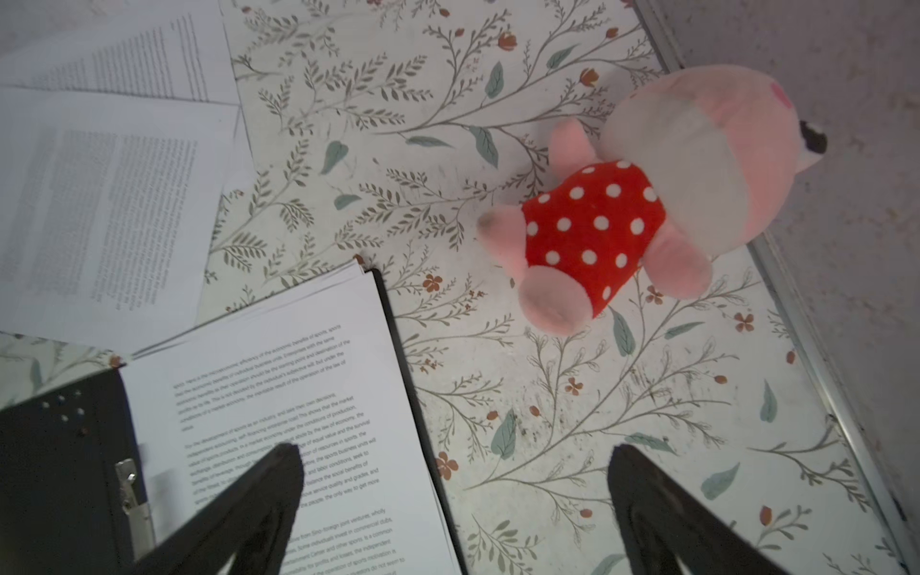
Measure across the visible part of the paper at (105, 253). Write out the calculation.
Physical span ≈ 21.6 cm
Edges: (97, 346), (119, 96)
Span in the image = √((119 - 97)² + (346 - 96)²) = 251 px
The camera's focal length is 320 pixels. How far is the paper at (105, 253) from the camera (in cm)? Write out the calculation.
Depth = focal length × physical span / span in the image = 320 × 21.6 / 251 = 27.5 cm
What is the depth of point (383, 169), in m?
0.269
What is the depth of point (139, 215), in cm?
28.3
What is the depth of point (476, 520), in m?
0.227
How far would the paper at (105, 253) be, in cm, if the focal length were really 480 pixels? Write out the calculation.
Depth = focal length × physical span / span in the image = 480 × 21.6 / 251 = 41.3 cm
